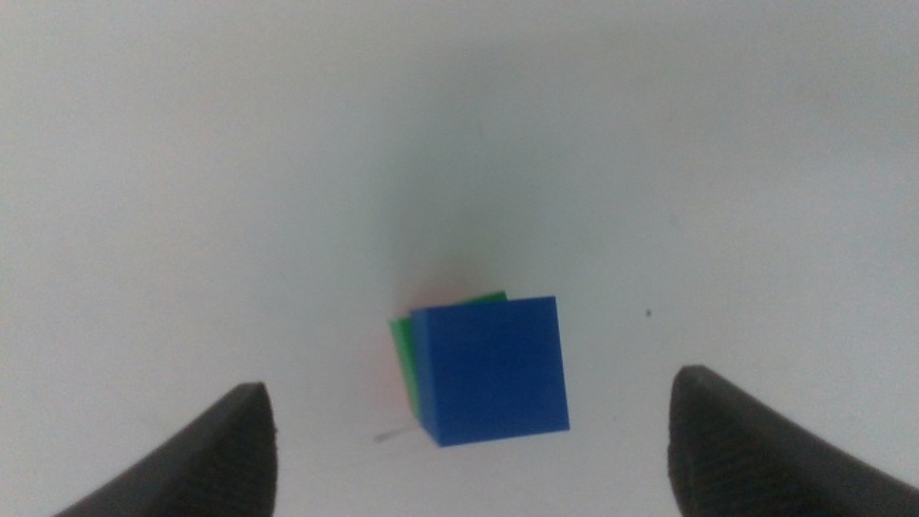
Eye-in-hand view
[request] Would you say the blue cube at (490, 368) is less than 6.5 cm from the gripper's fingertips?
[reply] No.
